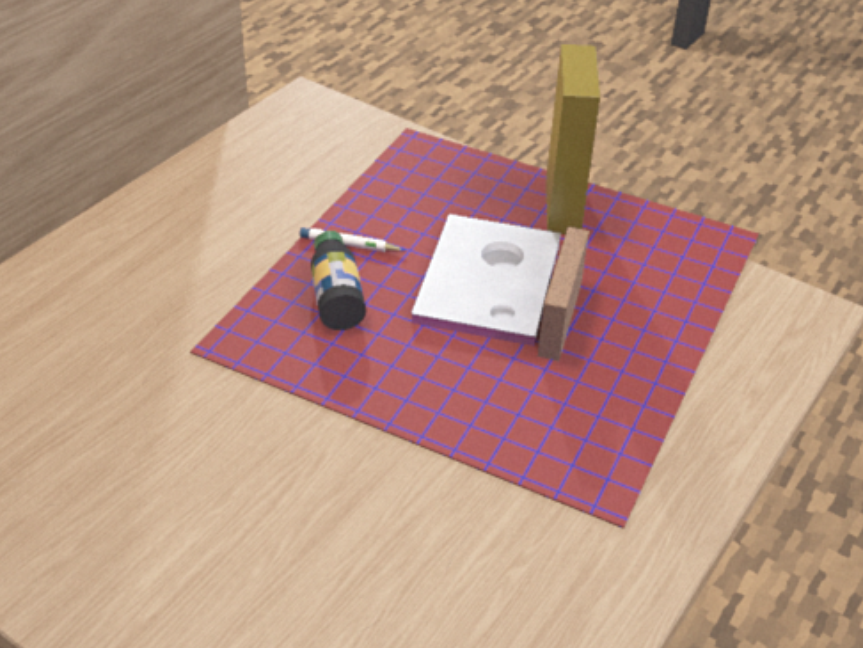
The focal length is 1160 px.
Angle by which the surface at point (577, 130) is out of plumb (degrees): 0
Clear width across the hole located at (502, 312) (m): 0.024
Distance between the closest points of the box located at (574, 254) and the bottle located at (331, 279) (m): 0.162
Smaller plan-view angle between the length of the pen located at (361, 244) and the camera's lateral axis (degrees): 13
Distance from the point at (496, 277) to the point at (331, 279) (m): 0.166
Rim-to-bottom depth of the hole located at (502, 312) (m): 0.004
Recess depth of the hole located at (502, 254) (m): 0.011
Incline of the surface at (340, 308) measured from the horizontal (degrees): 90
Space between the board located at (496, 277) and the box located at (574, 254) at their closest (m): 0.006
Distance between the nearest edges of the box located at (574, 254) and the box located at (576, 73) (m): 0.072
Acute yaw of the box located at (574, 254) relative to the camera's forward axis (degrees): 14
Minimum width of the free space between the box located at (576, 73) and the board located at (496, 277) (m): 0.012
